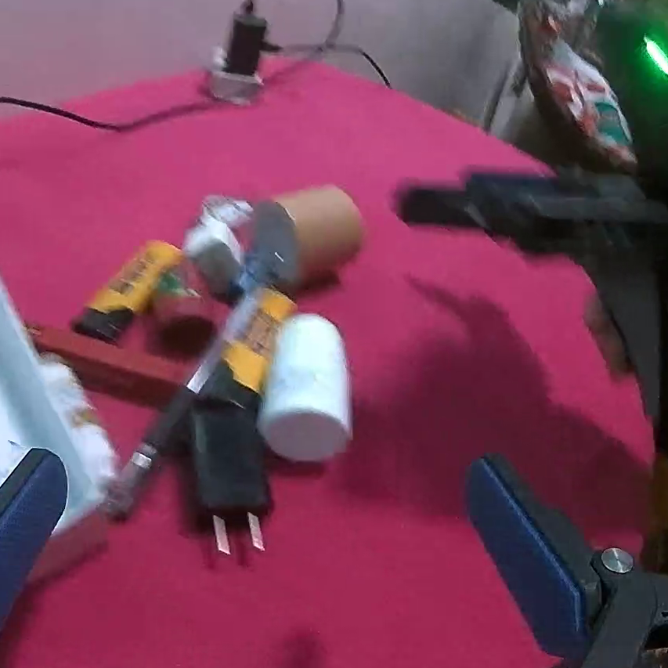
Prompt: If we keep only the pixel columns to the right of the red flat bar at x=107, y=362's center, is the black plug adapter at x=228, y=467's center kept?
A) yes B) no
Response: A

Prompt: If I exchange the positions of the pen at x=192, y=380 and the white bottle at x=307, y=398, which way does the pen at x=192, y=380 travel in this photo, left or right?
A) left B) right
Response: B

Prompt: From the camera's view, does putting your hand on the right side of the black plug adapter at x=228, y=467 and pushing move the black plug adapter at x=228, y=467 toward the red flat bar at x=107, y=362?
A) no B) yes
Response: B

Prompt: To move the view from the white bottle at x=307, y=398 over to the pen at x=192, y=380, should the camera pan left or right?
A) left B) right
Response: A

